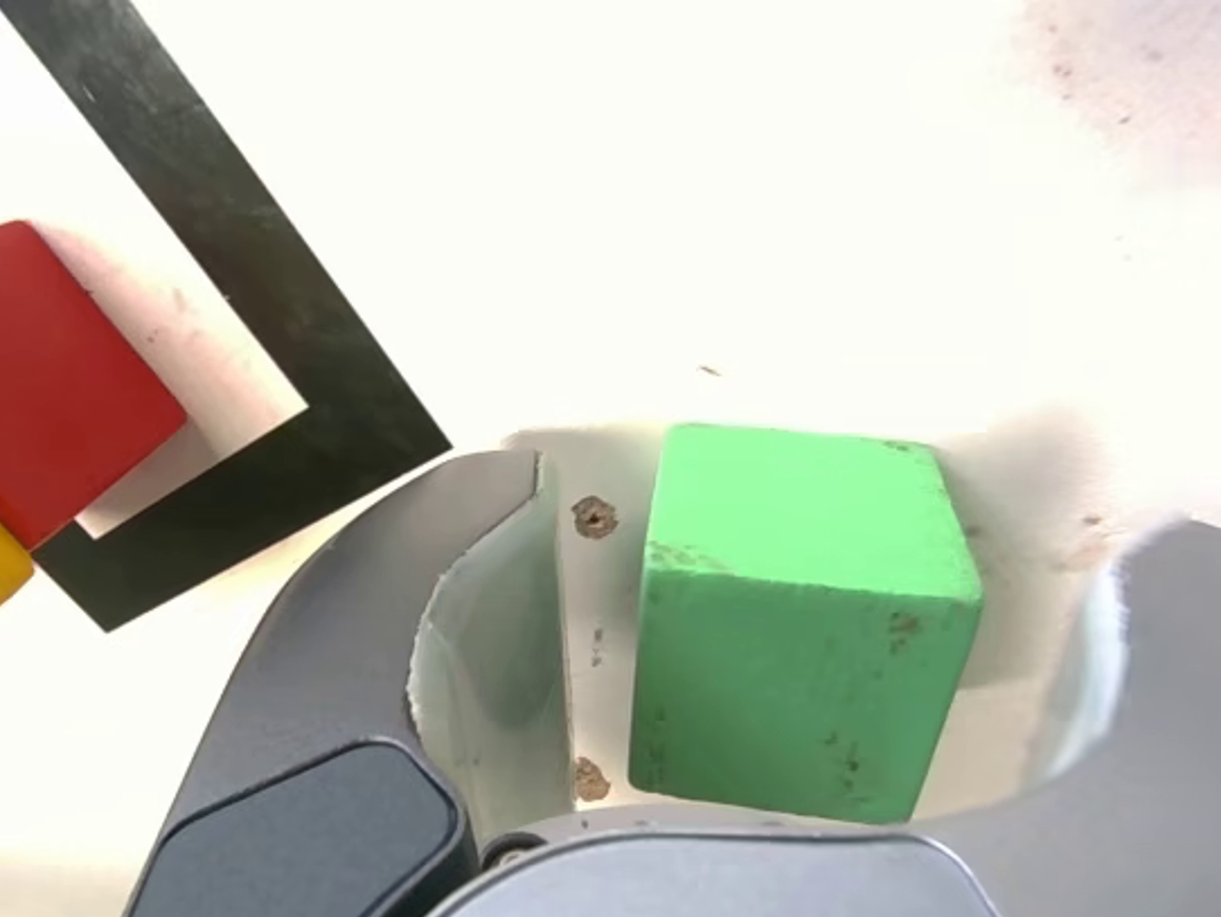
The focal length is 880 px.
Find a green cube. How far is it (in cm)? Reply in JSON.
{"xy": [812, 580], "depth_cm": 10.3}
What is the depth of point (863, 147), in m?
0.11
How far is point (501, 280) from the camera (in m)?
0.13
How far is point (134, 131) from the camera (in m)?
0.13
